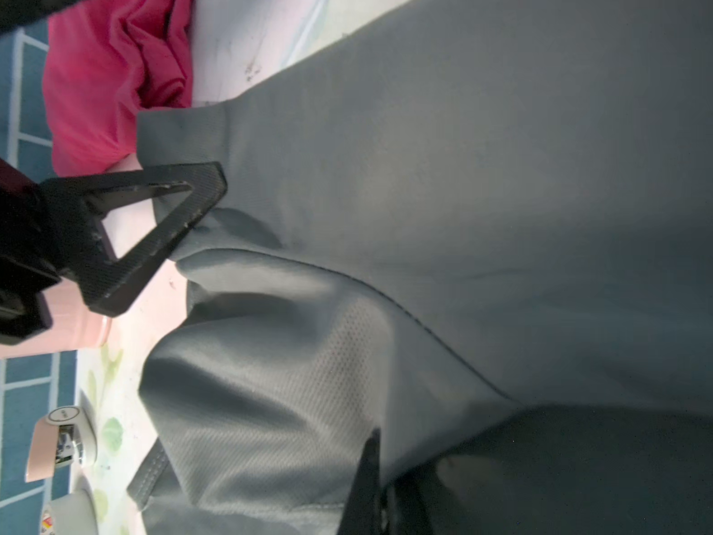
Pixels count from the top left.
**Question:** How far away from the viewer does the spot at 616,468 sit? I need it in millimeters.
**Answer:** Looks like 60 mm.

**Question:** What's the camera's distance to the spot at 344,172? I need it in millimeters.
**Answer:** That's 109 mm.

**Question:** Which is nearer to us in this shot, the spot at 324,159 or the spot at 420,108?
**Answer:** Looks like the spot at 420,108.

**Question:** How far is the spot at 420,108 from the spot at 324,159? I need it in millimeters.
**Answer:** About 39 mm, straight-line.

**Question:** Let me check the distance from the spot at 616,468 to the spot at 405,173. I need it in millimeters.
**Answer:** It's about 86 mm.

**Question:** Please report the distance between the lens and the spot at 405,173. I need it in millimeters.
**Answer:** About 95 mm from the camera.

